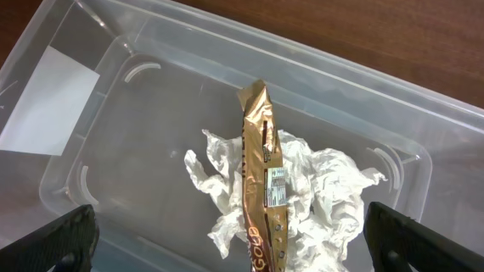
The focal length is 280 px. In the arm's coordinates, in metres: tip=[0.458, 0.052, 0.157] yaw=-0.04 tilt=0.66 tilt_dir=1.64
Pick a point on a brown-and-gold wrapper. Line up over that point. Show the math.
Brown-and-gold wrapper: at (263, 180)
Going straight down, the gripper lands at: (244, 196)
Error right in the image: about 0.015 m
Error up in the image: about 0.012 m
Image right, in the arm's axes = (cos(yaw), sin(yaw)) = (cos(-0.04), sin(-0.04)) = (0.999, -0.040)
Image up, in the arm's axes = (-sin(yaw), cos(yaw)) = (0.040, 0.999)
Move = error right * image right + error up * image up = 0.015 * (0.999, -0.040) + 0.012 * (0.040, 0.999) = (0.015, 0.011) m
Goal = tip + move = (0.458, 0.052) + (0.015, 0.011) = (0.473, 0.063) m
Length of the move = sqrt(0.015^2 + 0.011^2) = 0.019 m
Lined up to begin with (within 0.02 m)? 0.019 < 0.02, so yes
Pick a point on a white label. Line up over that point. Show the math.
White label: at (277, 199)
Going straight down, the gripper lands at: (244, 196)
Error right in the image: about 0.025 m
Error up in the image: about -0.003 m
Image right, in the arm's axes = (cos(yaw), sin(yaw)) = (cos(-0.04), sin(-0.04)) = (0.999, -0.040)
Image up, in the arm's axes = (-sin(yaw), cos(yaw)) = (0.040, 0.999)
Move = error right * image right + error up * image up = 0.025 * (0.999, -0.040) + (-0.003) * (0.040, 0.999) = (0.025, -0.004) m
Goal = tip + move = (0.458, 0.052) + (0.025, -0.004) = (0.483, 0.048) m
Length of the move = sqrt(0.025^2 + (-0.004)^2) = 0.025 m
Lined up to begin with (within 0.02 m)? 0.025 >= 0.02, so no
